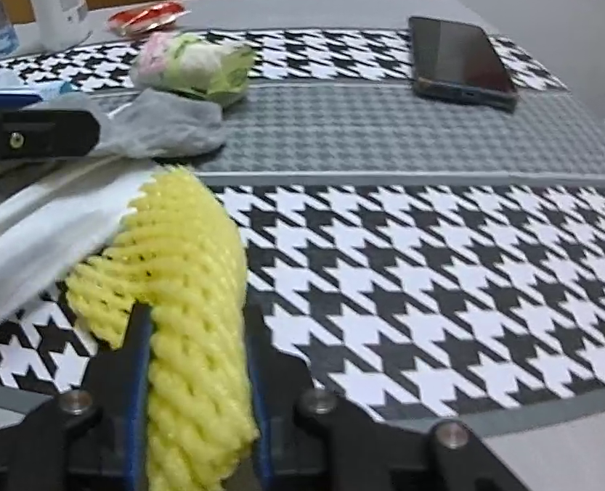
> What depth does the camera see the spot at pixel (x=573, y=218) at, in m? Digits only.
0.199
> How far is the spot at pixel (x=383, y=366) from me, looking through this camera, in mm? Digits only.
145
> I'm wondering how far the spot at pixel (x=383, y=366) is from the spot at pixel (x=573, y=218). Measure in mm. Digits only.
136
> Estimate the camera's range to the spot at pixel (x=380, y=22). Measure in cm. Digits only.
40.7
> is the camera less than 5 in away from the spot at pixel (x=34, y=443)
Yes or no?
yes
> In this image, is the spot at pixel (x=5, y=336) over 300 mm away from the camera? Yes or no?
no
